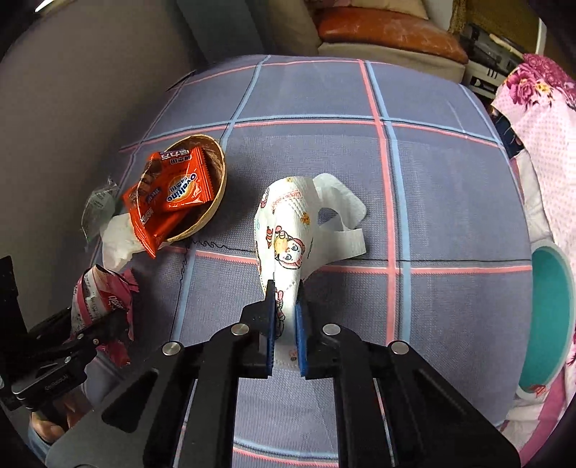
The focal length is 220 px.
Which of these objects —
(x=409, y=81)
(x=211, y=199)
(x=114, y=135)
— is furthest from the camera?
(x=114, y=135)

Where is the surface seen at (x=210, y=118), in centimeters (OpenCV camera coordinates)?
(-9.7, -14.9, 25.4)

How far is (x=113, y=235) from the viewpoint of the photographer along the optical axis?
0.676 ft

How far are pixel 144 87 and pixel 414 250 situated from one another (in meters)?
0.66

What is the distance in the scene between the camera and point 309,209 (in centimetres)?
12.3

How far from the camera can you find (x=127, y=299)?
0.451 ft

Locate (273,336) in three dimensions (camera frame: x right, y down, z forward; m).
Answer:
(-0.004, 0.042, 0.083)

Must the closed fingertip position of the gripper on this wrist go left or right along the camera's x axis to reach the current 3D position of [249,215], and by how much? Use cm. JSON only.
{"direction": "left", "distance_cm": 3.1}

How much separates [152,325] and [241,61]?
439mm

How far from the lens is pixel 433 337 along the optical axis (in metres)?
0.12

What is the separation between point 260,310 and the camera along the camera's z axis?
94 mm

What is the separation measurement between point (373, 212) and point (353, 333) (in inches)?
4.46

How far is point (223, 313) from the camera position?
6.22 inches

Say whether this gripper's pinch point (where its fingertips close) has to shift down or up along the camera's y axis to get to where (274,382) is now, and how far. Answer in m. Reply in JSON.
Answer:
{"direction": "down", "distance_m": 0.069}

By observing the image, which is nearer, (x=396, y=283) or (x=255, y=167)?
(x=396, y=283)

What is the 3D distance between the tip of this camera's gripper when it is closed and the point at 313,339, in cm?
5.5

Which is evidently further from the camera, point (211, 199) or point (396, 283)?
point (211, 199)

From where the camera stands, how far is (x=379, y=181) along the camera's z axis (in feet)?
0.57

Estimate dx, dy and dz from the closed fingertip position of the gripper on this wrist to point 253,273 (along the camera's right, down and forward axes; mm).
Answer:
(-25, -5, 36)

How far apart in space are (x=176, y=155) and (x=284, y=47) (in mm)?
818

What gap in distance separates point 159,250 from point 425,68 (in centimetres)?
102.4

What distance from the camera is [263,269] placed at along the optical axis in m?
0.12

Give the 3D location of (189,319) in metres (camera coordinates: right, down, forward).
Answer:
(-0.078, 0.072, 0.162)

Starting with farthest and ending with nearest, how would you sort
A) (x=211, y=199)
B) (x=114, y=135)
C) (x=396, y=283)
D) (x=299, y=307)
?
(x=114, y=135) → (x=211, y=199) → (x=396, y=283) → (x=299, y=307)

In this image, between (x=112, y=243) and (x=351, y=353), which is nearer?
(x=351, y=353)

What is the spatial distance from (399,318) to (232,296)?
0.409 feet

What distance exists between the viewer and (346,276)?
151mm
